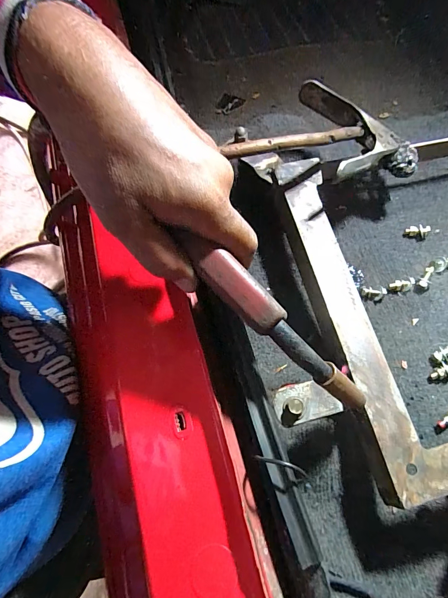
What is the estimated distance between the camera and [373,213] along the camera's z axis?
18.17 inches

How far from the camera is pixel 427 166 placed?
1.572ft

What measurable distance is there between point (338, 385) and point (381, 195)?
1.111ft

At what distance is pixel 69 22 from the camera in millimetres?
173

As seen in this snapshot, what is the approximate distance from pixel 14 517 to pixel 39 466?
0.112 feet

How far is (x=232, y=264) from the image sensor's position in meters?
0.213

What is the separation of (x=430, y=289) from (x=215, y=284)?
0.321 meters

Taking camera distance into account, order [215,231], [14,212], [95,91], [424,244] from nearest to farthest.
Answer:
[95,91]
[215,231]
[424,244]
[14,212]

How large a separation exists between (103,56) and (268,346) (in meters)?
0.263

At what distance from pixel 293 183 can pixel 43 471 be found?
359 mm

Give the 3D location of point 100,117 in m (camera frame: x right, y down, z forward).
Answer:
(-0.055, -0.081, 0.173)

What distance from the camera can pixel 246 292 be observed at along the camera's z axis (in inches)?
8.32

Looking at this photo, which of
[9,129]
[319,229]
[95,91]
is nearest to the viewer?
[95,91]

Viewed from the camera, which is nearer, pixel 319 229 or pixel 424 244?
pixel 319 229

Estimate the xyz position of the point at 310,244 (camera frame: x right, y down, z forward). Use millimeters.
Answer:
(94, -55, 360)

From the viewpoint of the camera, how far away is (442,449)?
0.864ft

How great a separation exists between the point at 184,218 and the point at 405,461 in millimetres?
260

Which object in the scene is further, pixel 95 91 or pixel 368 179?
pixel 368 179

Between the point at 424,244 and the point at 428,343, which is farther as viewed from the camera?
the point at 424,244

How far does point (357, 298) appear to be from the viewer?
1.085 ft

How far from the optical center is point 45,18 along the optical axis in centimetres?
17.1

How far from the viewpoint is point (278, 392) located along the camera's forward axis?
0.310 metres

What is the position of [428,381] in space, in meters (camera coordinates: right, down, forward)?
(0.230, 0.093, 0.351)
